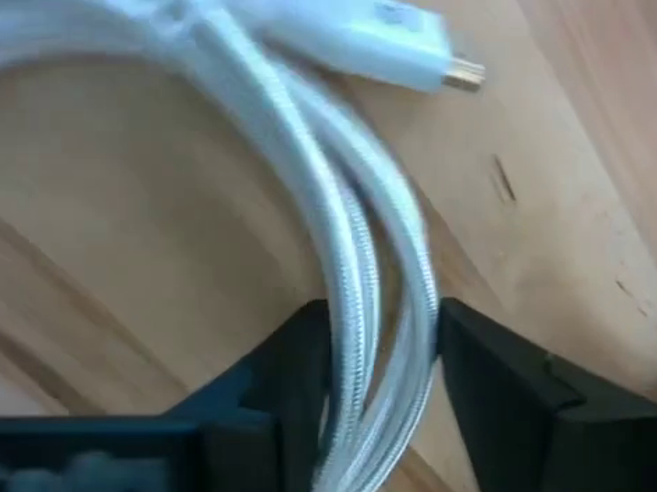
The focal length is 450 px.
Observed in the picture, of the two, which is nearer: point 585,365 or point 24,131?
point 24,131

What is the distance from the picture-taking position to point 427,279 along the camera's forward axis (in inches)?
3.78

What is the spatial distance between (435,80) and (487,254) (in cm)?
4.4

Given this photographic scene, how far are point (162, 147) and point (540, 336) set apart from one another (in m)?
0.101

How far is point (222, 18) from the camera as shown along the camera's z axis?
0.265ft

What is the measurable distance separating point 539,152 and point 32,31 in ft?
0.344

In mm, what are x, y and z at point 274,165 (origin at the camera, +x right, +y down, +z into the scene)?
(-10, -16, 88)

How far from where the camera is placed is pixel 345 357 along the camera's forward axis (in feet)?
0.304

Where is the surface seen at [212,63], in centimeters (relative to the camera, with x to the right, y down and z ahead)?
(-2.0, -3.2, 8.1)

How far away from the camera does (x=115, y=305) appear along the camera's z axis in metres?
0.096

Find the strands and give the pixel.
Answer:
(380, 344)

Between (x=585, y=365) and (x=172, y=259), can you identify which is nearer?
(x=172, y=259)

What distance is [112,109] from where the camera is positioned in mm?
85

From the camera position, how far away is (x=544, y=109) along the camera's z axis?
0.103 metres

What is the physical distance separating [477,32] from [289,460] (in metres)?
0.092

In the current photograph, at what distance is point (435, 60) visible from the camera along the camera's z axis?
8.5 centimetres

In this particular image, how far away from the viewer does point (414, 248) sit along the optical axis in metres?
0.094
